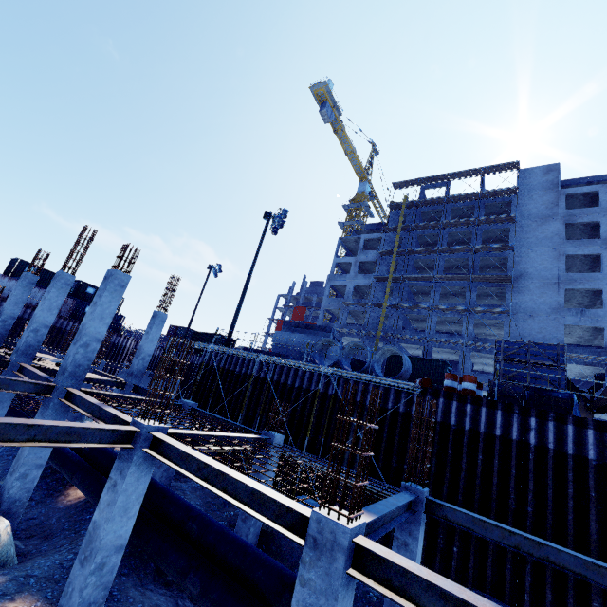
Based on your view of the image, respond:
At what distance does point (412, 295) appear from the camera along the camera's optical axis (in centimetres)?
4391

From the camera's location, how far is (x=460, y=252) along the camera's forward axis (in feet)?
127

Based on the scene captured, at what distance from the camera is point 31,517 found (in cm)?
1093

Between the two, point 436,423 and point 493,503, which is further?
point 436,423

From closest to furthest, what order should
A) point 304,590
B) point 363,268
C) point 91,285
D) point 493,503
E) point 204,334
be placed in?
point 304,590 < point 493,503 < point 204,334 < point 91,285 < point 363,268

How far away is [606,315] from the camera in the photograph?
2923cm

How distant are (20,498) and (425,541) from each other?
1318 cm

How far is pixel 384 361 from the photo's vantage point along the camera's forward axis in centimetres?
3844

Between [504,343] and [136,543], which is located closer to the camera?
[136,543]

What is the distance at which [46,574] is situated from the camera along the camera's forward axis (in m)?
7.45

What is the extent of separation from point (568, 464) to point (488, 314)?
27.8m

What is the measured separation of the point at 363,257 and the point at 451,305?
14782 millimetres

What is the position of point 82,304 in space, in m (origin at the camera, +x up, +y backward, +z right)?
(-0.18, -37.59, -27.43)

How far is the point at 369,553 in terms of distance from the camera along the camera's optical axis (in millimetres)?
4008

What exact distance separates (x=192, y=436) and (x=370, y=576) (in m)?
5.71

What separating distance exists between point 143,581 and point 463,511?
846 cm

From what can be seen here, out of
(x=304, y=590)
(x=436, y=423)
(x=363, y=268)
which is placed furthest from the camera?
(x=363, y=268)

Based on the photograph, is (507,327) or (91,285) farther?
(91,285)

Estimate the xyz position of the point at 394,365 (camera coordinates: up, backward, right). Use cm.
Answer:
(-667, -3259, 973)

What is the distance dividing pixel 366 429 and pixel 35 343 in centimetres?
1481

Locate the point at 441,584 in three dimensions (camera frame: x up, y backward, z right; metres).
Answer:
(-3.23, -3.48, 1.58)

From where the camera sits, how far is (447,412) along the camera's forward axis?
40.2ft

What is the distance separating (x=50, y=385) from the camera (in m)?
9.60
